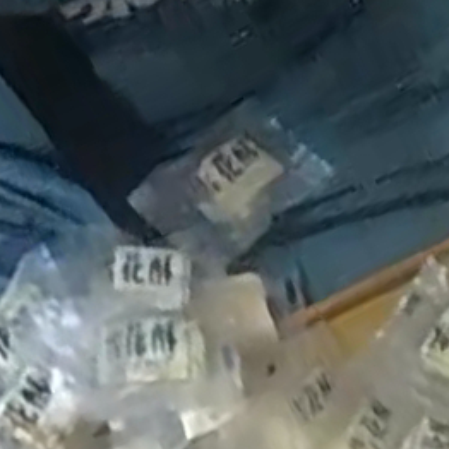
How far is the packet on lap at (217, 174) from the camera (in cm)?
46.0
